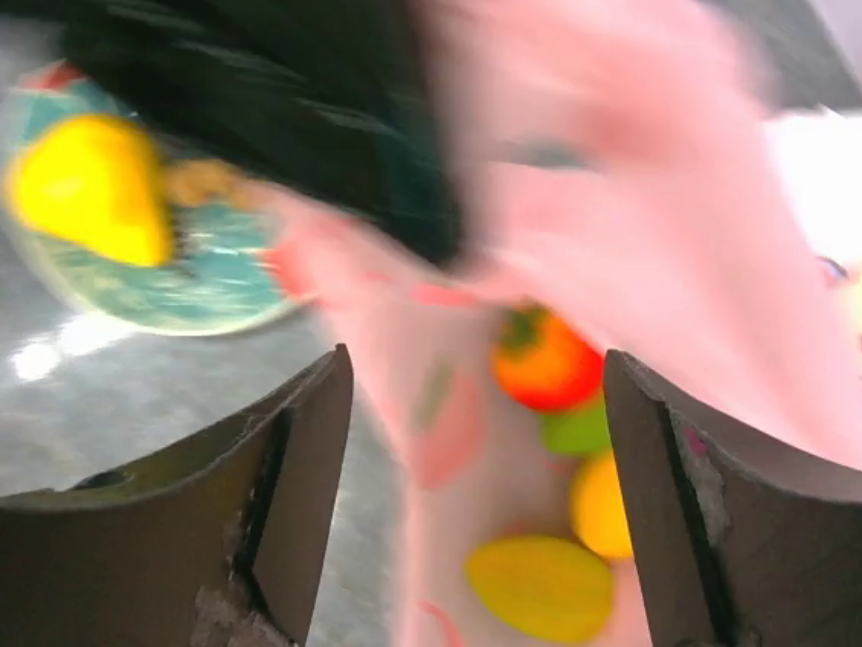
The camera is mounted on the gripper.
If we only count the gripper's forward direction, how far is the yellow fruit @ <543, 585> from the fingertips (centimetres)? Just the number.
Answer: 1.3
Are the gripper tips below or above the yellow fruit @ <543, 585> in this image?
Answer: above
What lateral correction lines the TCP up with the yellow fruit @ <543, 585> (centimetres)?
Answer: 3.8 to the right
